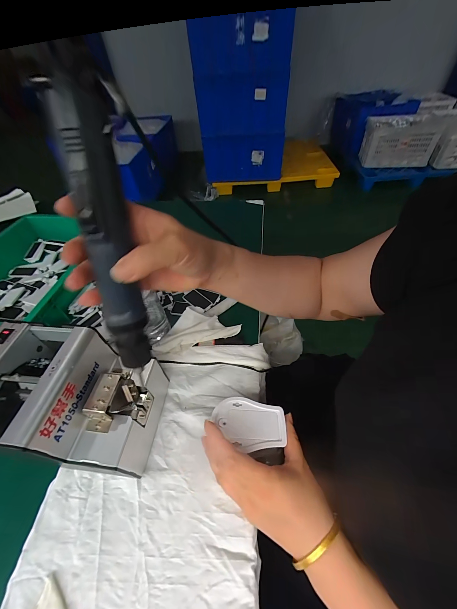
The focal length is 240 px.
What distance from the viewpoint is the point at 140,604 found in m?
0.233

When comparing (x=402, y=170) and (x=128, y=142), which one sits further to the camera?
(x=402, y=170)

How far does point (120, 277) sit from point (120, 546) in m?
0.291

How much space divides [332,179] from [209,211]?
5.769 ft

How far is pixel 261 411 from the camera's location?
299 millimetres

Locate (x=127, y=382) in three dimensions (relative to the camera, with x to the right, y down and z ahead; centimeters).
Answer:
(-12.0, 9.4, 28.7)

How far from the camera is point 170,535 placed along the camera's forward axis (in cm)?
26.3

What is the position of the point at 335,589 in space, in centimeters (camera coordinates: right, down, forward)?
(9.3, 24.8, 20.9)

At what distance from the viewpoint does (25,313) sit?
0.453 meters

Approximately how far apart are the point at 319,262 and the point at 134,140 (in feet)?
6.767

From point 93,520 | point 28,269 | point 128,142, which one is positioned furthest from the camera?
point 128,142

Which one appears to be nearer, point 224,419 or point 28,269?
point 224,419

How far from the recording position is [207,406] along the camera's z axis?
1.153 ft

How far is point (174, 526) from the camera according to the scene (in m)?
0.267

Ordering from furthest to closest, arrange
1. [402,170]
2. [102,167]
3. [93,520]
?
[402,170]
[93,520]
[102,167]

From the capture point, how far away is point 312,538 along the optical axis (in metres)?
0.217

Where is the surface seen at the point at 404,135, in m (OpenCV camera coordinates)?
(1.427, -1.378, 1.951)

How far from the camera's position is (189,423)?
336 mm

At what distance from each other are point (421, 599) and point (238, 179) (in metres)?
2.273

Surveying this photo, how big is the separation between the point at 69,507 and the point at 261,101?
2.350 meters

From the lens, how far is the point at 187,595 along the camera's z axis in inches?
9.21

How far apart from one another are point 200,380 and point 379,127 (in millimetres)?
2649

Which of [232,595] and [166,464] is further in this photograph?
[166,464]
